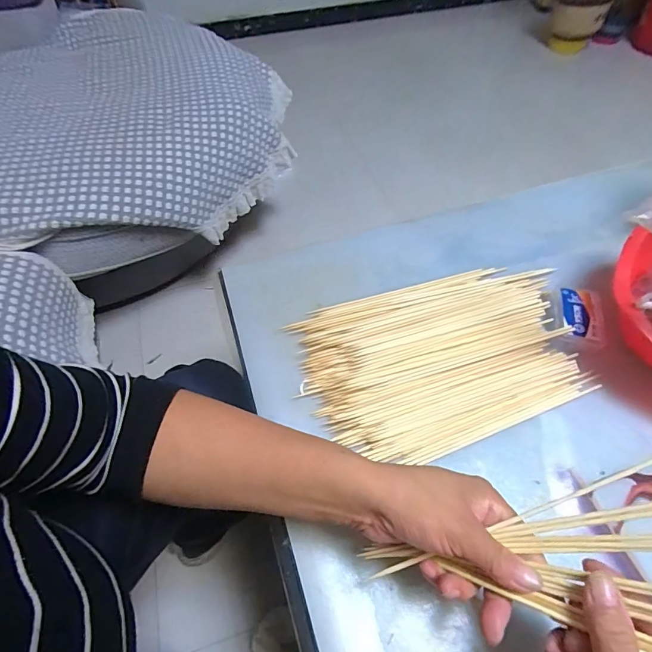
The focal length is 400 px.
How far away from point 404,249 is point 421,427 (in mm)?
268

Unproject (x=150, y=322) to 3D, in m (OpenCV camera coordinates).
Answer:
(-0.470, -0.009, 1.073)

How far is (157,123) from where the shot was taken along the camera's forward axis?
0.951 m

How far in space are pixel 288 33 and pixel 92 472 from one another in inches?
109.60

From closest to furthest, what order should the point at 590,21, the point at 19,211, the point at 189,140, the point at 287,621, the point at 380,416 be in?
the point at 380,416, the point at 287,621, the point at 19,211, the point at 189,140, the point at 590,21

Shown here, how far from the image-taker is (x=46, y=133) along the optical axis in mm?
890

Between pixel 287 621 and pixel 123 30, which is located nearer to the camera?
pixel 287 621

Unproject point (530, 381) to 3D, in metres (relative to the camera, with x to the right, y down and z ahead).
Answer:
(0.227, 0.062, 0.444)

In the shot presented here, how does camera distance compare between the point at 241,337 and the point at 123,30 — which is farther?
the point at 123,30

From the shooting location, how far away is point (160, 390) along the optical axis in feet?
1.181

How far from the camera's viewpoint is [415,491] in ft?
0.894

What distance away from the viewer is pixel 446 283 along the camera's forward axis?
53.1cm

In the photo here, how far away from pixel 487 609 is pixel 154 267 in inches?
35.42

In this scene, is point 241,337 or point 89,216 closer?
point 241,337

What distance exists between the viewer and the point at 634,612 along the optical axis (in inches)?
9.15

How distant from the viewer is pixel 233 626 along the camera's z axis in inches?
26.98

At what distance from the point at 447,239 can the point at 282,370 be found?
0.320m

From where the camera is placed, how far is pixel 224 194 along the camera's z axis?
950 millimetres

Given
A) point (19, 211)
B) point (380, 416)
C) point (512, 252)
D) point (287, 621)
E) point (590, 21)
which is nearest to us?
point (380, 416)

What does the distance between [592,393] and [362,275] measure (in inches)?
11.90

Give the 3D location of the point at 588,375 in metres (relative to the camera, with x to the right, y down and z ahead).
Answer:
(0.296, 0.056, 0.452)

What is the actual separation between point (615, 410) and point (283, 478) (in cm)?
37.2

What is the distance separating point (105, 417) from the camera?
0.293m
